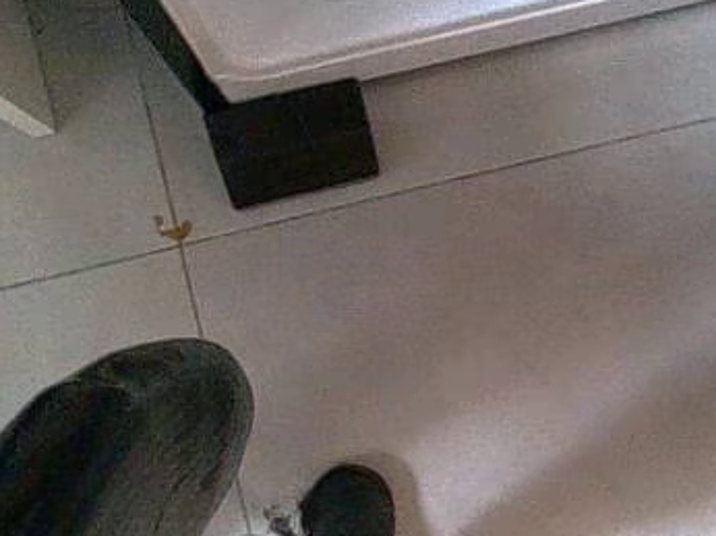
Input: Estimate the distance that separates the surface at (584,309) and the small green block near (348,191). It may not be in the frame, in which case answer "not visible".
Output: not visible
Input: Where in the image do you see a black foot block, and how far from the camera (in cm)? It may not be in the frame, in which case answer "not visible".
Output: (290,139), 63.4 cm
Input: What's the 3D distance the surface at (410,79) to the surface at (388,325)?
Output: Approx. 18.9 cm
